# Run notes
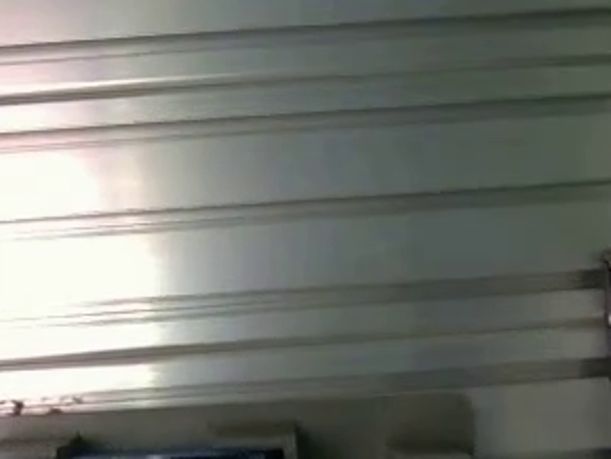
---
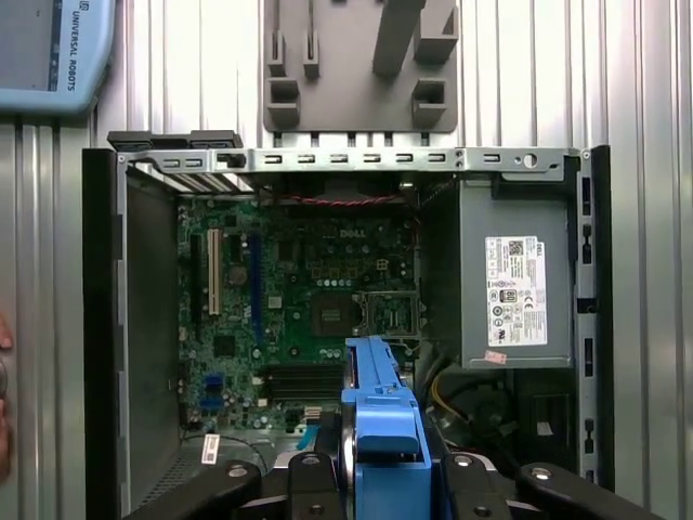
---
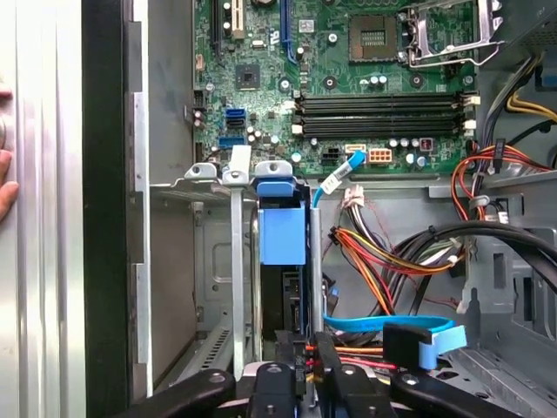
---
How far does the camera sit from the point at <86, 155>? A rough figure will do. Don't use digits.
Fifteen centimetres.
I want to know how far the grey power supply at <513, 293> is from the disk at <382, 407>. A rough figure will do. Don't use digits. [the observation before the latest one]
Twenty centimetres.
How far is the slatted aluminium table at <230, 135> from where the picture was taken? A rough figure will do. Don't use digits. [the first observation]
Thirty-eight centimetres.
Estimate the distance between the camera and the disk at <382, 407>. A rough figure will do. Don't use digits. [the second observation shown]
Thirteen centimetres.
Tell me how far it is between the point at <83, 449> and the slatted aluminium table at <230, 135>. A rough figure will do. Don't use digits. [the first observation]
Fifteen centimetres.
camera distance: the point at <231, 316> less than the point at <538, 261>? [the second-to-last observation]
Nope.
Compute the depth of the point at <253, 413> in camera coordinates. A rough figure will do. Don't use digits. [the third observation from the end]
Thirty-six centimetres.
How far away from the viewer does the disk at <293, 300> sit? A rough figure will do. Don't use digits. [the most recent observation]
Seventeen centimetres.
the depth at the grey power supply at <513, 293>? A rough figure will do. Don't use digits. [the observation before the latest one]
Thirty centimetres.
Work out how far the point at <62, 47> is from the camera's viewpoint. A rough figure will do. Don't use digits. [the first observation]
Thirty-eight centimetres.
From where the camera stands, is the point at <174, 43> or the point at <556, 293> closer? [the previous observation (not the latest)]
The point at <556, 293>.
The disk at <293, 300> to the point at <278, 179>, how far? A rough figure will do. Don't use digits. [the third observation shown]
Six centimetres.
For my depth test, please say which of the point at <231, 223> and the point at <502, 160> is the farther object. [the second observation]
The point at <231, 223>.
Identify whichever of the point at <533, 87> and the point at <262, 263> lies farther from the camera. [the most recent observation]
The point at <533, 87>.
